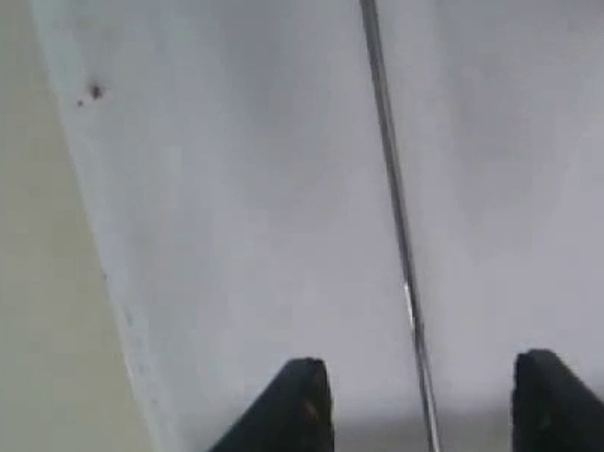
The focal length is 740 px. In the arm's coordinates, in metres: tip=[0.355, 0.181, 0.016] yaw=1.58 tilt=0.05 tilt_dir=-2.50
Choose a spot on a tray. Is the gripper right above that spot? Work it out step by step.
Tray: pixel (234, 205)
Going straight down, the gripper lands at: (419, 331)
Error right in the picture ~ -0.036 m
Error up in the picture ~ 0.025 m
Picture right, in the arm's axes = (cos(yaw), sin(yaw)) = (cos(1.58), sin(1.58)) = (-0.009, 1.000)
Picture up, in the arm's axes = (-sin(yaw), cos(yaw)) = (-1.000, -0.009)
Move = error right * picture right + error up * picture up = -0.036 * (-0.009, 1.000) + 0.025 * (-1.000, -0.009) = (-0.025, -0.036) m
Target = tip + move = (0.355, 0.181) + (-0.025, -0.036) = (0.330, 0.145) m
Distance to move = sqrt((-0.025)**2 + (-0.036)**2) = 0.044 m
Lined up (within 0.02 m)? 0.044 >= 0.02, so no
